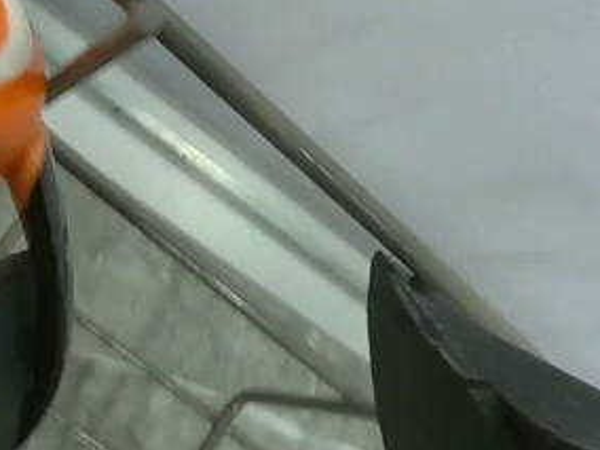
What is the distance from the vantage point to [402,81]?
262mm

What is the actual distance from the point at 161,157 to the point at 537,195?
0.13 metres

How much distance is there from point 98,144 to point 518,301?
19.5 cm

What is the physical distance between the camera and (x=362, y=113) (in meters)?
0.28

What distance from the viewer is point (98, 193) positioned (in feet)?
0.91

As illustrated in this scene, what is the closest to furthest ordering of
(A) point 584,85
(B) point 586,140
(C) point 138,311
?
(A) point 584,85 → (B) point 586,140 → (C) point 138,311

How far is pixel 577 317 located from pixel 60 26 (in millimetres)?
242

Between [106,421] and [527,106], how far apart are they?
0.542ft

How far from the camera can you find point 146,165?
288 mm

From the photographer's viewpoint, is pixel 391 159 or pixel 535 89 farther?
pixel 391 159

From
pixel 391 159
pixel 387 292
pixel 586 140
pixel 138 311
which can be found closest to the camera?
pixel 387 292

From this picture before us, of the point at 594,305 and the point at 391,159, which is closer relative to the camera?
the point at 391,159

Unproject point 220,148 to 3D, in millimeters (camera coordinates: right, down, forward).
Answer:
(-30, -28, 308)

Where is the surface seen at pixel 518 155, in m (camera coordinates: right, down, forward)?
(0.071, -0.023, 0.275)

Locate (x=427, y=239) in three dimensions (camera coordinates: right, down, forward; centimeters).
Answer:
(5.2, 0.6, 34.5)

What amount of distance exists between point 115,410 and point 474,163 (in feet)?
0.48

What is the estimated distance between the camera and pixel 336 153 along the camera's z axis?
313 mm

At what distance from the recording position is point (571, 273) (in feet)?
1.08

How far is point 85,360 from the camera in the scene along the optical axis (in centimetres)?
26.8

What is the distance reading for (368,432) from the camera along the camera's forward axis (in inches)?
13.07

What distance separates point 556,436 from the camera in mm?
75

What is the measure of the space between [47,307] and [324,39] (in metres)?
0.15

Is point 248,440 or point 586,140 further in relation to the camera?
point 248,440
